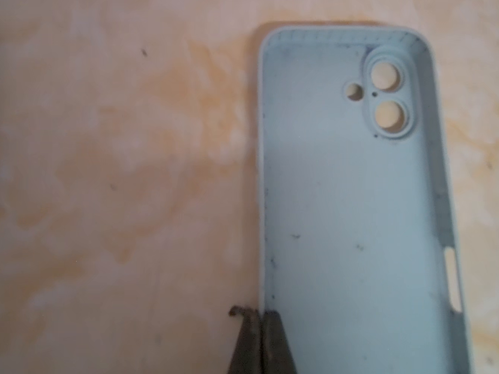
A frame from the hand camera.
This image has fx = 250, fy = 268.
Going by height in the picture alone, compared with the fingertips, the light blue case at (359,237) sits higher.
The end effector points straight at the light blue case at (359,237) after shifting 1.6 inches right and 0.9 inches up.
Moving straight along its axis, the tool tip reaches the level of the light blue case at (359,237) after 0.9 inches.
